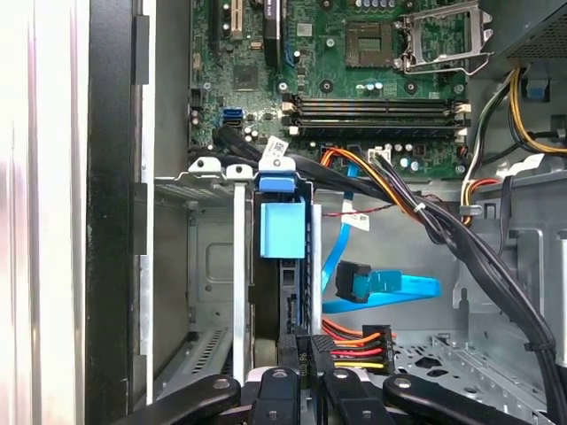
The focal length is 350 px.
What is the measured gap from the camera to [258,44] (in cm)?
30.7

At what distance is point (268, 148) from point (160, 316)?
0.432 ft

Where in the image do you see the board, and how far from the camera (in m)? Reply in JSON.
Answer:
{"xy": [354, 53], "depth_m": 0.310}

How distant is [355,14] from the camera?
31.3cm

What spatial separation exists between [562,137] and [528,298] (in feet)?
0.651

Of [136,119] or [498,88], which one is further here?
[498,88]

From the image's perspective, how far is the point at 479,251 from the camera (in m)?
0.223

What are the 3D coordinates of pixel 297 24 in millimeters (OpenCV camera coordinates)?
(14, -172, 312)

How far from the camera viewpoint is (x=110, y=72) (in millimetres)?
151

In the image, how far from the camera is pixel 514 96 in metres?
0.290

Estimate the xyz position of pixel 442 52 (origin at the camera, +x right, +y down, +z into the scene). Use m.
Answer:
(0.144, -0.146, 0.311)

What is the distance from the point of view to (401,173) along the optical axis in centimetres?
31.0

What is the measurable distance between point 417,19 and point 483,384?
29.6cm

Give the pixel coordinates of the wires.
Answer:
(358, 341)

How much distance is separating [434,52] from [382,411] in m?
0.317

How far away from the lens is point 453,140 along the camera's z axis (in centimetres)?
31.1

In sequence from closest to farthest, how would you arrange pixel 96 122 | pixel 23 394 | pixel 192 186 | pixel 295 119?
pixel 96 122 → pixel 192 186 → pixel 295 119 → pixel 23 394

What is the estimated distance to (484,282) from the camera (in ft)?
0.678

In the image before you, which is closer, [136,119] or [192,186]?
[136,119]
